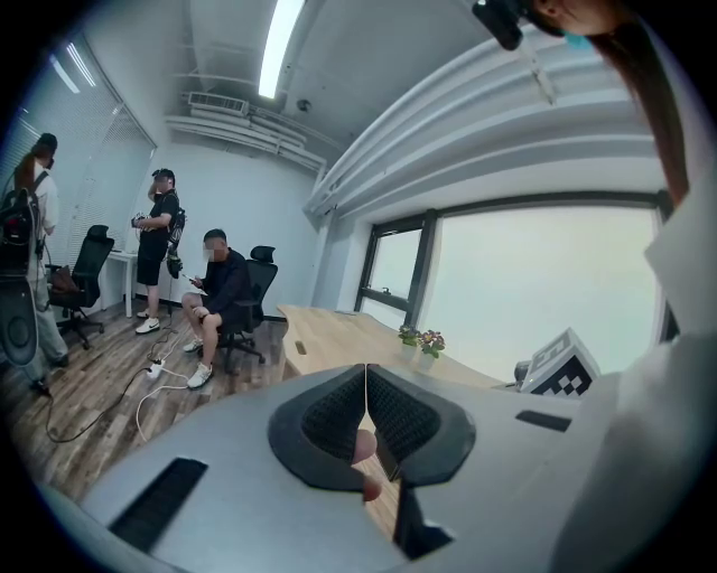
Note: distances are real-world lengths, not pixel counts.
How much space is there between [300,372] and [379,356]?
1.109 feet

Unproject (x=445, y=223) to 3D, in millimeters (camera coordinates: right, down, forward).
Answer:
(726, -530, 1327)

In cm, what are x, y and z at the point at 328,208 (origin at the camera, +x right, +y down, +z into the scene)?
(-47.0, -109.8, 230.2)

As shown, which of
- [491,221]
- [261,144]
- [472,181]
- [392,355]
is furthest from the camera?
[261,144]

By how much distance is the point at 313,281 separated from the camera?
2.417 meters

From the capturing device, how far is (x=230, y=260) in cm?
127.0

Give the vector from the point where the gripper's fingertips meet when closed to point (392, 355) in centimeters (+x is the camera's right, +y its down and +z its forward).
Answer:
(13.0, 26.0, 59.3)

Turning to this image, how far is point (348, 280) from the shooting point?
2037 mm

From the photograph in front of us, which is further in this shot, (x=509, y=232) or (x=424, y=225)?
(x=424, y=225)

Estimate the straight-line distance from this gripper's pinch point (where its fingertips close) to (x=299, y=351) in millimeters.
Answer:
547

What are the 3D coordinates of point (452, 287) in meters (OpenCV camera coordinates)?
(0.699, 0.021, 1.210)

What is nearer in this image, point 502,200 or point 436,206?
point 502,200

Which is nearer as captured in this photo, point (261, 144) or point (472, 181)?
point (472, 181)

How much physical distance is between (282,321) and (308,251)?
4.172 feet

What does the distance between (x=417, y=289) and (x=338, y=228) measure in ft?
5.279

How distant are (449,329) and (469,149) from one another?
4.163ft

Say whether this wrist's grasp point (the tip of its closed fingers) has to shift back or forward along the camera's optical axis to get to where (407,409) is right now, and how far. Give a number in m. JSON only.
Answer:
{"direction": "back", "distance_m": 0.043}

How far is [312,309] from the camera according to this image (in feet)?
4.039

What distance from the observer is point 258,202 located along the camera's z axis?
2211 millimetres

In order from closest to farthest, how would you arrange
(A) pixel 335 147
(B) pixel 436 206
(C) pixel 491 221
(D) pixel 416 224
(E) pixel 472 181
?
(E) pixel 472 181
(C) pixel 491 221
(B) pixel 436 206
(D) pixel 416 224
(A) pixel 335 147

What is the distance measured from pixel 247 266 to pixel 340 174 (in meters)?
1.243

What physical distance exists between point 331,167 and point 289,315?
2469mm

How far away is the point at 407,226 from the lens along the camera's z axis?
1617mm

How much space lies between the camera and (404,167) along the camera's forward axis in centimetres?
119.1

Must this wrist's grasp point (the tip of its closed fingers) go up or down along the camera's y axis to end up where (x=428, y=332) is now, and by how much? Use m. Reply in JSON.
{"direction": "down", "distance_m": 0.148}

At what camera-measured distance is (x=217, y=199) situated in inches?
74.58

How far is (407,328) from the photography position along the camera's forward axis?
0.701 m
